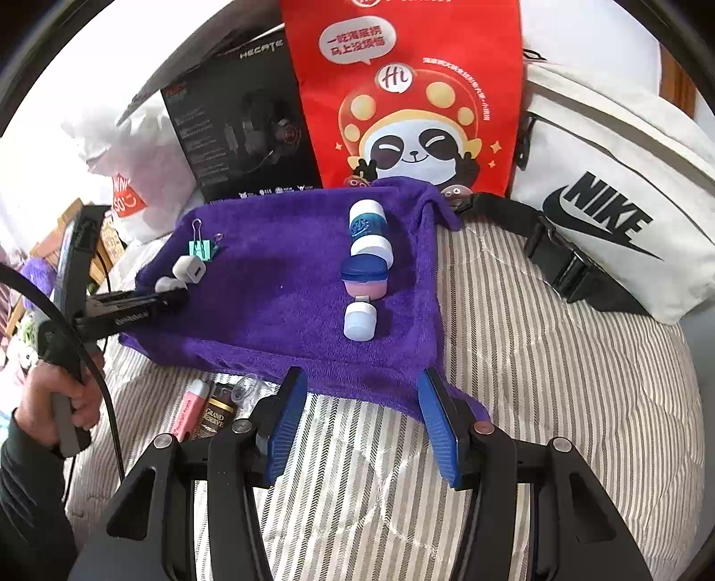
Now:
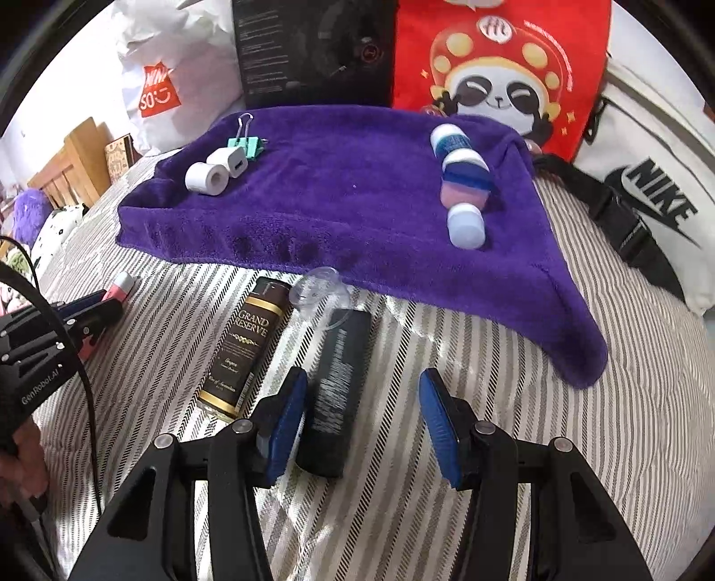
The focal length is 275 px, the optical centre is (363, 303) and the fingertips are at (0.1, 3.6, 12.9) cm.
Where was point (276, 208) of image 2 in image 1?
[225, 316]
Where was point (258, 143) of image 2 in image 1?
[211, 244]
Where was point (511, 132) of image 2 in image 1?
[428, 188]
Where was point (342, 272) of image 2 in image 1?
[263, 375]
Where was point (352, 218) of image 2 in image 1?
[277, 323]
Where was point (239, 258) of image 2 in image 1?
[201, 366]
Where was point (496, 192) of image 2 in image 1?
[409, 264]
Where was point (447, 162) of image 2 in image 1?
[351, 253]
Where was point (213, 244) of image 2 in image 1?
[180, 357]
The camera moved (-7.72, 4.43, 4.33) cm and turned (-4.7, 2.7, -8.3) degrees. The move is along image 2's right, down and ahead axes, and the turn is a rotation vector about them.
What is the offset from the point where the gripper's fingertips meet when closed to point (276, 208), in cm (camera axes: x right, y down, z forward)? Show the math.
In image 1: (225, 316)
Lens distortion: too large to triangulate
Depth by eye ≈ 18.9 cm
Right of the camera ≈ -6.4 cm
Down from the camera ≈ -7.1 cm
Offset = (right, down, depth) - fingertips = (-6.4, -7.1, 18.9) - (0.1, 3.6, 12.9) = (-6.5, -10.7, 6.0) cm
Between the fingers? no
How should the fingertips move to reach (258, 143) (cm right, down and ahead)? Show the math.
In image 1: (211, 244)
Lens distortion: too large to triangulate
Depth by eye ≈ 23.4 cm
Right of the camera ≈ -10.8 cm
Down from the camera ≈ -16.5 cm
Offset = (right, down, depth) - fingertips = (-10.8, -16.5, 23.4) - (0.1, 3.6, 12.9) = (-10.9, -20.1, 10.5) cm
Between the fingers? no
